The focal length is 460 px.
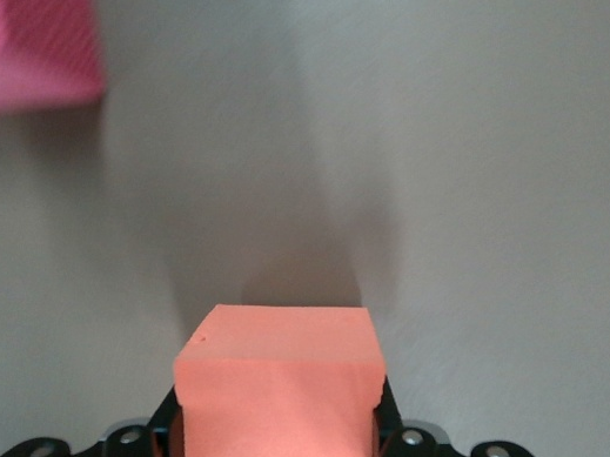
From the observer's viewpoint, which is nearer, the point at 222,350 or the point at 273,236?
the point at 222,350

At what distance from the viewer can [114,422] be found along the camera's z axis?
0.655 ft

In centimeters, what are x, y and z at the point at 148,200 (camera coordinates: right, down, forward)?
(-6.5, -1.2, 19.1)

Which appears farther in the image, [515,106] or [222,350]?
[515,106]

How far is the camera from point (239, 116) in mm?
186

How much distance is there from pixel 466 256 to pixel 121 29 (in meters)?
0.168

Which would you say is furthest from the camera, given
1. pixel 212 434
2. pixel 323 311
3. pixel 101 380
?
pixel 101 380

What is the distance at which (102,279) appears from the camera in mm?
194

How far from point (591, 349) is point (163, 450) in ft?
0.566

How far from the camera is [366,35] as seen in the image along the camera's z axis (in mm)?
181

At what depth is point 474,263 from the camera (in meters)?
0.187

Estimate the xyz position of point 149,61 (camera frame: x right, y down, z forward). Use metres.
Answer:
(-0.063, -0.068, 0.186)

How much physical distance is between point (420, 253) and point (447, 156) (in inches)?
1.60

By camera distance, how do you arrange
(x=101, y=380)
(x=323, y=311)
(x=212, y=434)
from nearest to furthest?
1. (x=212, y=434)
2. (x=323, y=311)
3. (x=101, y=380)

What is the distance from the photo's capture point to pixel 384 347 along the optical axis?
191 mm

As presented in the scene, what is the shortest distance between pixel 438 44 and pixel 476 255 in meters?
0.086

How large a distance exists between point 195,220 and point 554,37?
16.1 cm

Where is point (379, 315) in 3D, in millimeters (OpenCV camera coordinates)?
(31, 37, 190)

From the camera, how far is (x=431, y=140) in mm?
183

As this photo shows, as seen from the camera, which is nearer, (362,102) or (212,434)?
(212,434)

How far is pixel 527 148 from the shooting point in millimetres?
182

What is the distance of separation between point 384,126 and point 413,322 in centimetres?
8.2

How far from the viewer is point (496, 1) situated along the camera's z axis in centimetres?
17.8
